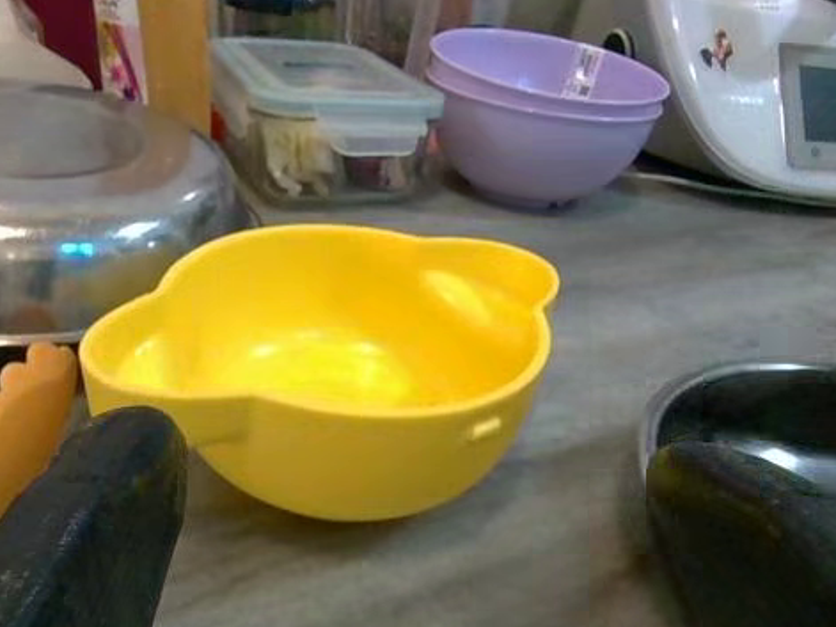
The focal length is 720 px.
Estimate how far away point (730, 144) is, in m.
0.452
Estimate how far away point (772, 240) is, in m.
0.412
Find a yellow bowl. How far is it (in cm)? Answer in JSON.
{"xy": [348, 368], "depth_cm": 24.6}
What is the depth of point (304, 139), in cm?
35.9
